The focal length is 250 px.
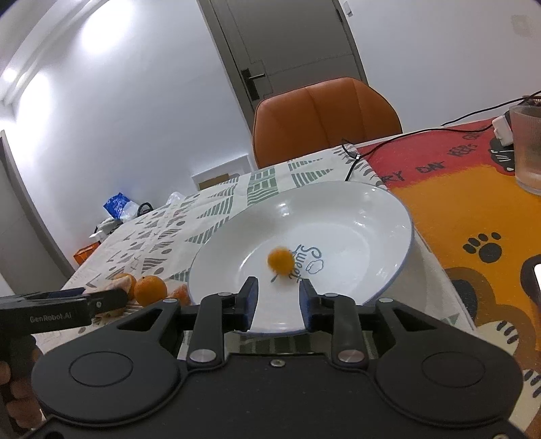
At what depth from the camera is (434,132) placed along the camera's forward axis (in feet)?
1.481

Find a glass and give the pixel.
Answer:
(527, 149)

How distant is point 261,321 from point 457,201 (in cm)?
25.5

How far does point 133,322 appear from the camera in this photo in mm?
70

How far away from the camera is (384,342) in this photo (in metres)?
0.068

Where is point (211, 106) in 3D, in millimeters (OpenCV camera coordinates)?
(-457, -813, 1581)

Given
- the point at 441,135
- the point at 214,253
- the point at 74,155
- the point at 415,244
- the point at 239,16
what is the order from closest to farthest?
the point at 415,244 → the point at 214,253 → the point at 441,135 → the point at 239,16 → the point at 74,155

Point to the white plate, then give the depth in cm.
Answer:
[355,236], 23.8 cm

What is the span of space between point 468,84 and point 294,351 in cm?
92.0

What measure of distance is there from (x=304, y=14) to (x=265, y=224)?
1705mm

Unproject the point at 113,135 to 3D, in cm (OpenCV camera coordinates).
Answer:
(-133.0, -71.4, 164.4)

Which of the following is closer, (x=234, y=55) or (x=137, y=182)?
(x=234, y=55)

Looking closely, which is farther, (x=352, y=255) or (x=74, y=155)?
(x=74, y=155)

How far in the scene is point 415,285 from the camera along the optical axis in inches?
6.60

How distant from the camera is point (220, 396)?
4.3 cm

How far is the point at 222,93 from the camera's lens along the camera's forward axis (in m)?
1.535

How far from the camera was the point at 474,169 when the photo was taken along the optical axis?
0.283 metres

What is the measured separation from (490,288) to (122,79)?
2.195 metres

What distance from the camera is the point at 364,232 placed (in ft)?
0.767
